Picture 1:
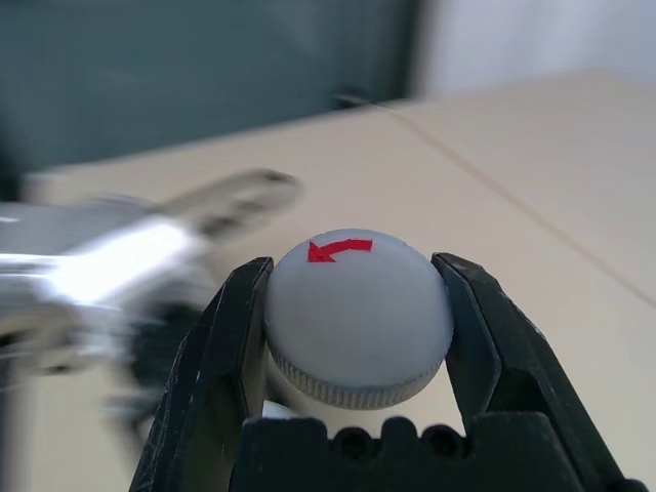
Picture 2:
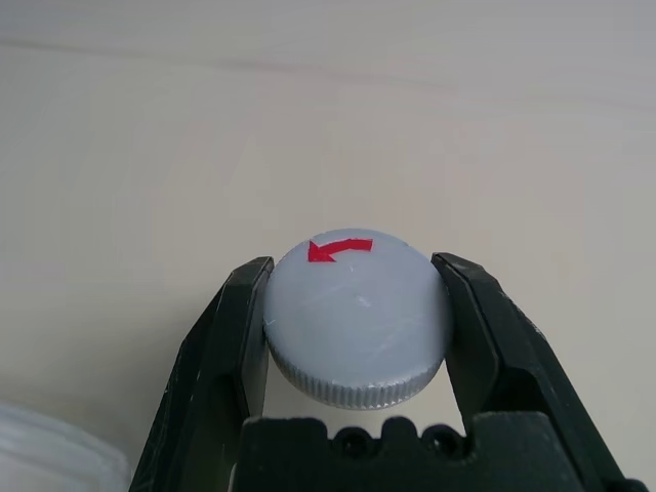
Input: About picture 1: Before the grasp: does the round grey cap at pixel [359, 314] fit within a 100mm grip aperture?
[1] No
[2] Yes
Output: 2
